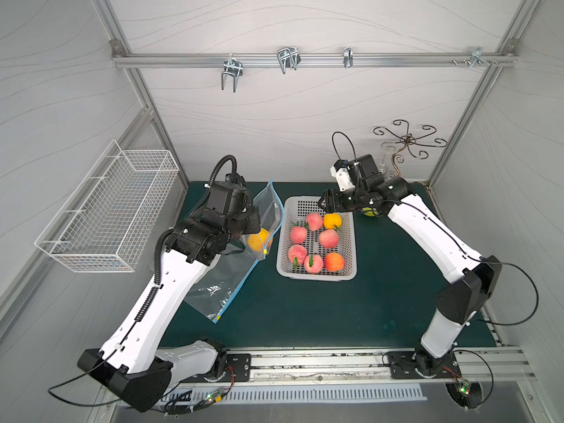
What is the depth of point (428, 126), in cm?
97.8
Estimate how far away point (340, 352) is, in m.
0.784
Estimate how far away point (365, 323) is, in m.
0.833
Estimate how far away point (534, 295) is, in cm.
44.3
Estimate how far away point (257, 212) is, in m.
0.605
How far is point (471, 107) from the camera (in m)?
0.955
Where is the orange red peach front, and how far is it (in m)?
(334, 262), 0.903 m
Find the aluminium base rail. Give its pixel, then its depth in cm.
(339, 363), 76.5 cm
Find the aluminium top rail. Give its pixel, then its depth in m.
(453, 60), 0.801 m
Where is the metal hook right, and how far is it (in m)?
(476, 56), 0.780 m
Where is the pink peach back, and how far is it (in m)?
(314, 221), 1.016 m
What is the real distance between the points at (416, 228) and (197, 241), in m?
0.411
